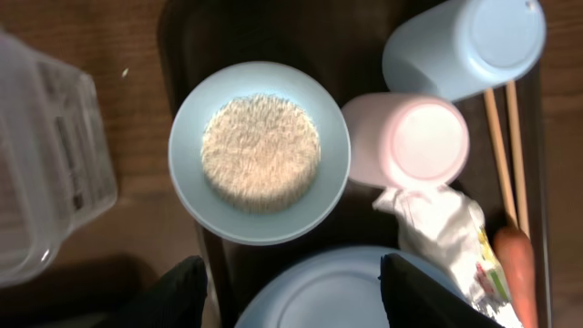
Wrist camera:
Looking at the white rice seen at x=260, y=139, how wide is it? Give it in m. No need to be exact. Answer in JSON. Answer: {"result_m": 0.09}
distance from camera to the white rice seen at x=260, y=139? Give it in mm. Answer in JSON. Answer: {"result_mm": 229}
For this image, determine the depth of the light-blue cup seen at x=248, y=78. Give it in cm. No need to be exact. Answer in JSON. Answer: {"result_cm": 21}
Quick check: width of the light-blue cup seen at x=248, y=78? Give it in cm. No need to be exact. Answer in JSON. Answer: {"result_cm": 12}
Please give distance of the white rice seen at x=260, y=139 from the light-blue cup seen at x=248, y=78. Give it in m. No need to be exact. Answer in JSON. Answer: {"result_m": 0.05}
